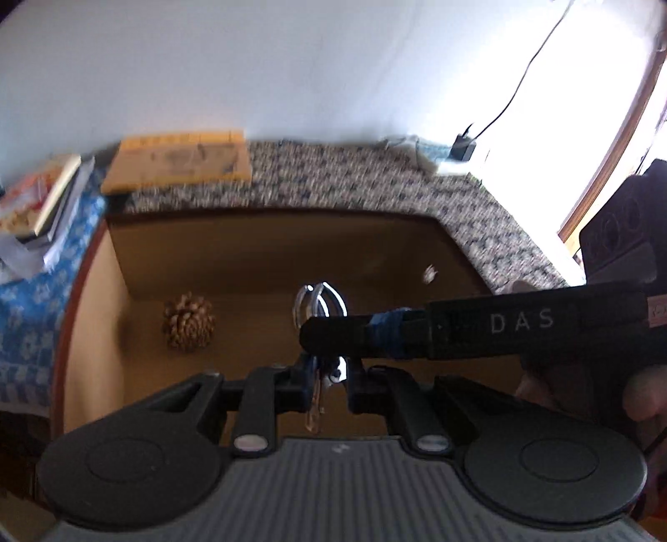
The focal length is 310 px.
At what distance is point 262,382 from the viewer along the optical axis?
0.090 metres

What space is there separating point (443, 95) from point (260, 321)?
0.672m

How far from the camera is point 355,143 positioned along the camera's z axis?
2.195 feet

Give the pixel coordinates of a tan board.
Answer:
[175, 161]

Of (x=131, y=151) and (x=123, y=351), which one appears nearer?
(x=123, y=351)

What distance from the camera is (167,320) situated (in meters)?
0.223

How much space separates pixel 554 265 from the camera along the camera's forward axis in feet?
1.814

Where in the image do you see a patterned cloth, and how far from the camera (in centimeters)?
(354, 179), 55.0 centimeters

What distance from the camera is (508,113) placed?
2.311 ft

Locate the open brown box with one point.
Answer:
[267, 254]

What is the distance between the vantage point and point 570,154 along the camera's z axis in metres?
0.914

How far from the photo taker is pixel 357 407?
3.79 inches

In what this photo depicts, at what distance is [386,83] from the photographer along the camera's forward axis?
0.573m

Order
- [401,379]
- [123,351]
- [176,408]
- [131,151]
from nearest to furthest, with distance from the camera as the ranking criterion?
[176,408], [401,379], [123,351], [131,151]

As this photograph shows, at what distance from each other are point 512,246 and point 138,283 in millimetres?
605

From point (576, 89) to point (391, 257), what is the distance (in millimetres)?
1017

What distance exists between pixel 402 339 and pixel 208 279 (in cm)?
24.0

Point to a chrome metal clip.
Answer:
(319, 298)

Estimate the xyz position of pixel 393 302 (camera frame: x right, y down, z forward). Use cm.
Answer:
(5.8, 2.9, 35.8)

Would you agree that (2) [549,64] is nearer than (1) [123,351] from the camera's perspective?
No

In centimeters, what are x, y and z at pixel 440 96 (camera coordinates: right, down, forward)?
(23.5, -43.6, 63.2)
